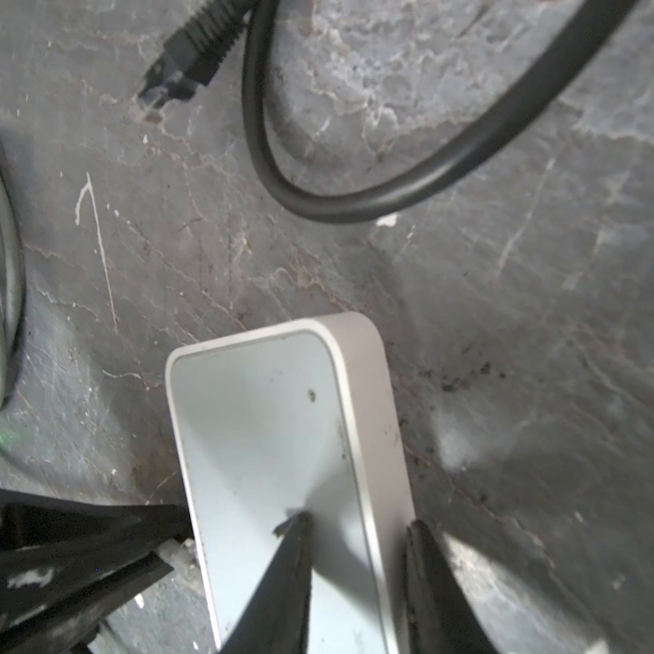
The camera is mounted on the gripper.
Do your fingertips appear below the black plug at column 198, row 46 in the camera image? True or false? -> True
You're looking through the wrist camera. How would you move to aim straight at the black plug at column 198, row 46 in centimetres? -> 4.4 cm left, 10.7 cm up
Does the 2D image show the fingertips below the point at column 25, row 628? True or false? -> False
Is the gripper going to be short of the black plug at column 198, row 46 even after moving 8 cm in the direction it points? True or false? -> False
